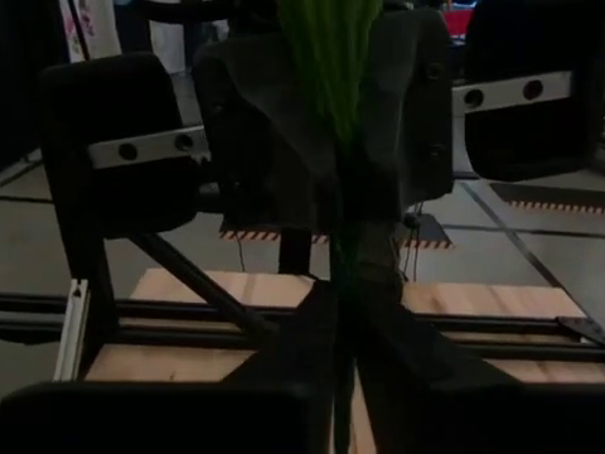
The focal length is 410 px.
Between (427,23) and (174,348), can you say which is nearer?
(427,23)

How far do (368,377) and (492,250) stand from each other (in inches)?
103.57

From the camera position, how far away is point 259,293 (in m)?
0.657

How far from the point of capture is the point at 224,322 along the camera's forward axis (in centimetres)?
59.3

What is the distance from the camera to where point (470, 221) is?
9.117 feet

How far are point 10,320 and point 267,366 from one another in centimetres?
65.7

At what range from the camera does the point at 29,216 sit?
2550 millimetres

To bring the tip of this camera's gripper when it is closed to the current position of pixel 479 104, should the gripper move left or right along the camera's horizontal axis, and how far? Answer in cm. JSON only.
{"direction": "right", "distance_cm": 5.0}

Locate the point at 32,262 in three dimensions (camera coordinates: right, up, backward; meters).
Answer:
(-1.413, -0.188, -2.136)

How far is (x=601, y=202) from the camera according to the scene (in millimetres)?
3169

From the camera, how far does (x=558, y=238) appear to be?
2.626 metres

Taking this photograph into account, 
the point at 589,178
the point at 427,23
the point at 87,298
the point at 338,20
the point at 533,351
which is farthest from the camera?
the point at 589,178

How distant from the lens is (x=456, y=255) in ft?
7.806

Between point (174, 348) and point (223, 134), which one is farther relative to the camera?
point (174, 348)

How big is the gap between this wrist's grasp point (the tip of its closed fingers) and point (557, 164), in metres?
0.098

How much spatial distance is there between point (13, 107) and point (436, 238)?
3.020 metres

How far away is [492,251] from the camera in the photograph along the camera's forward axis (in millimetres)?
2446

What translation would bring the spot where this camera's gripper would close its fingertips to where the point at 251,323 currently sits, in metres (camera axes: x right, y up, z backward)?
(-0.079, -0.108, -0.429)

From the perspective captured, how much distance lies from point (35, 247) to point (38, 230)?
221mm

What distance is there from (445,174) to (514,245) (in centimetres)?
271.1

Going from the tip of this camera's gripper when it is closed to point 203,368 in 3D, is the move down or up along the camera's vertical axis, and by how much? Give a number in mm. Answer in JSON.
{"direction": "down", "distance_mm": 165}

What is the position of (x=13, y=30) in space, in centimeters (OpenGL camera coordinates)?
(-25.2, 17.1, -35.7)

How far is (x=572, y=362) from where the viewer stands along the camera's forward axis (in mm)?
576

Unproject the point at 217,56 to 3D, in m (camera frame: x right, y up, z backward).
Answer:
(-0.024, 0.049, -0.118)

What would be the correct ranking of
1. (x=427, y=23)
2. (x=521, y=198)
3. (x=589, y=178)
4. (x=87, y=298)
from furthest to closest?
(x=589, y=178), (x=521, y=198), (x=87, y=298), (x=427, y=23)

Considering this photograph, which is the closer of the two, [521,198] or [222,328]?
[222,328]
